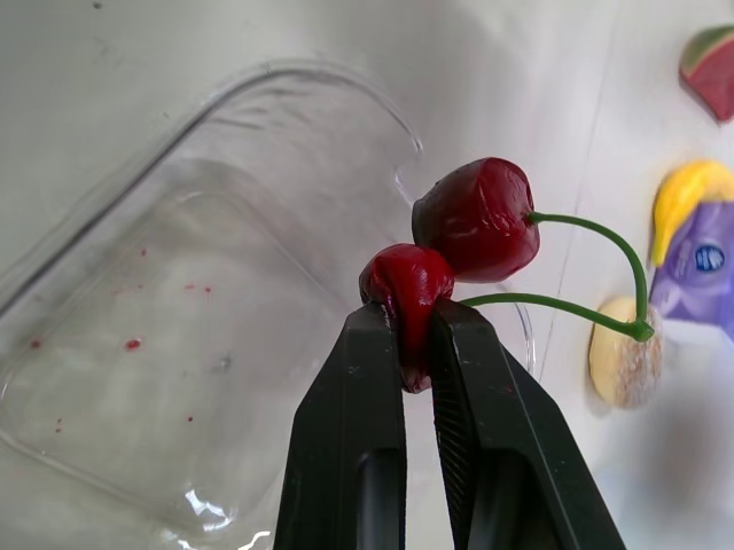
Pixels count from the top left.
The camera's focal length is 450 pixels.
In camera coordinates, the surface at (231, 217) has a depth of 16.4cm.
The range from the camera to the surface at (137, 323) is 14.9cm.
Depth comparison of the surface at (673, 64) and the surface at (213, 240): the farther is the surface at (673, 64).
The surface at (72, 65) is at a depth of 13.1cm.
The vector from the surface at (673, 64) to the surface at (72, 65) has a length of 46.4cm.
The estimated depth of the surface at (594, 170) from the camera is 32.7cm.
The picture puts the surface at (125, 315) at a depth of 14.7cm.
